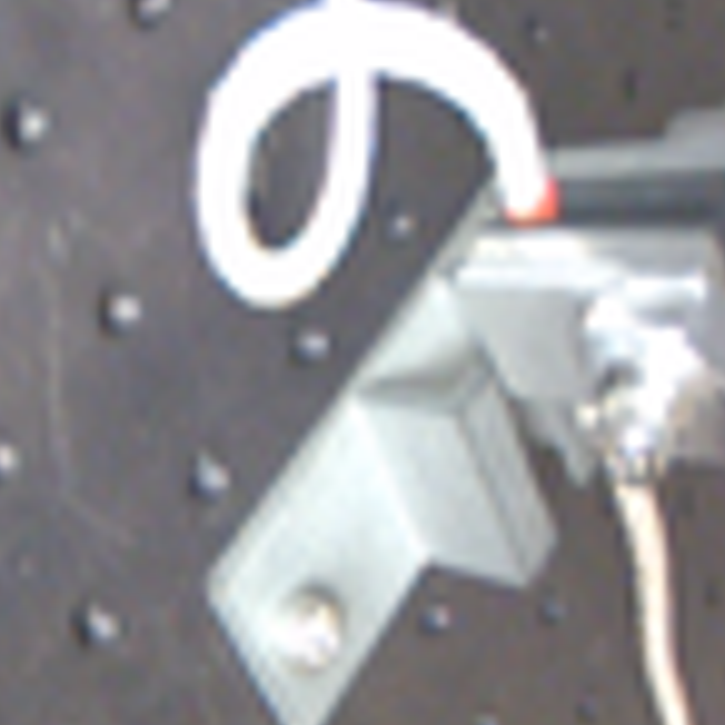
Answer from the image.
> Say whether the point at (183, 491) sits closer to the lens than the point at (481, 600) does.
[A] No
[B] Yes
B
> Does the point at (273, 451) fall at a range of less than 0.4 m from the camera?
[A] No
[B] Yes
B
> Is the fixture located at (412, 501) less than 0.1 m out from the lens?
[A] No
[B] Yes
A
